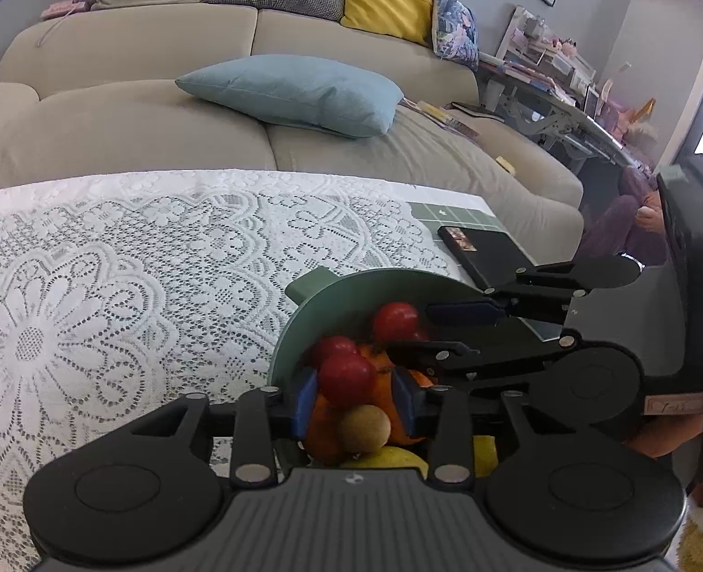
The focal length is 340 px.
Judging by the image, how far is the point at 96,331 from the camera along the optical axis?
0.674 feet

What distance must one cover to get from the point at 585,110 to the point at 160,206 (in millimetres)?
1916

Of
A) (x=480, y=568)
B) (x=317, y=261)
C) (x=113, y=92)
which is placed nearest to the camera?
(x=480, y=568)

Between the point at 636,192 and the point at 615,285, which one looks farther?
the point at 636,192

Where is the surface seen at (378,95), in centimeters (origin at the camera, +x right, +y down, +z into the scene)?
(5.5, -38.7, 61.0)

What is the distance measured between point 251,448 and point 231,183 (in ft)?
1.314

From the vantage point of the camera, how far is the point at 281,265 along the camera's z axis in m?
0.319

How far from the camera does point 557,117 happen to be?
3.628 ft

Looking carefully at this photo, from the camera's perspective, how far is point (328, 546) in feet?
0.137

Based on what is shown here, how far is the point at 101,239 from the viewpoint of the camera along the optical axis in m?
0.273

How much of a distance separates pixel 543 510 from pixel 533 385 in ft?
0.262

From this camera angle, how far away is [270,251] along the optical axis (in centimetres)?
33.1

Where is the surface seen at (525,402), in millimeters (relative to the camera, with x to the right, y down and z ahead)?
(51, 34, 85)

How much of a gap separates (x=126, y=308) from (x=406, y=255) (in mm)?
301

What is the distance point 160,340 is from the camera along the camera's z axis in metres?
0.221

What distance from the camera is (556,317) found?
16.0 centimetres

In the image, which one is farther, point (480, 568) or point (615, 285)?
point (615, 285)

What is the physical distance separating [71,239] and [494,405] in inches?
15.03

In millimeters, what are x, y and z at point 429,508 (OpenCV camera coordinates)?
(14, 40, 50)

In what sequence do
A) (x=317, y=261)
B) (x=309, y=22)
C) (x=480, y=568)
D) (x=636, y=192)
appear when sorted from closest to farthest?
(x=480, y=568) → (x=317, y=261) → (x=309, y=22) → (x=636, y=192)

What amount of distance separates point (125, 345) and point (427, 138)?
2.550 ft

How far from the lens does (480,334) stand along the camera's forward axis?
230mm

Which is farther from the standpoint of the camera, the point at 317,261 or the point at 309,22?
the point at 309,22
